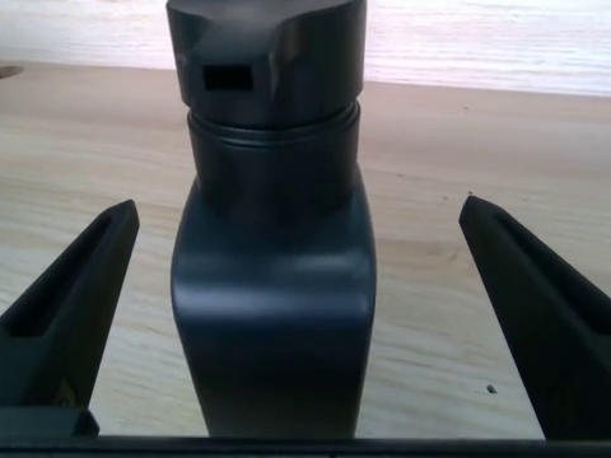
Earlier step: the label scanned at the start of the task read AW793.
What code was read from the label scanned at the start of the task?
The label read AW793.
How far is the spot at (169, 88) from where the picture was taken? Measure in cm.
37.6 cm, roughly.
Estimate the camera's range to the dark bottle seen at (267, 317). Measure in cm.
Maybe 6.7 cm.
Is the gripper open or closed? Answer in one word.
Open
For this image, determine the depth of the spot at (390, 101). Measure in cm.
Approximately 34.3 cm.
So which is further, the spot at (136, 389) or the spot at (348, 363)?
the spot at (136, 389)
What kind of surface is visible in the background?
Light wood-grain surface
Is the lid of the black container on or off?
The lid is on.
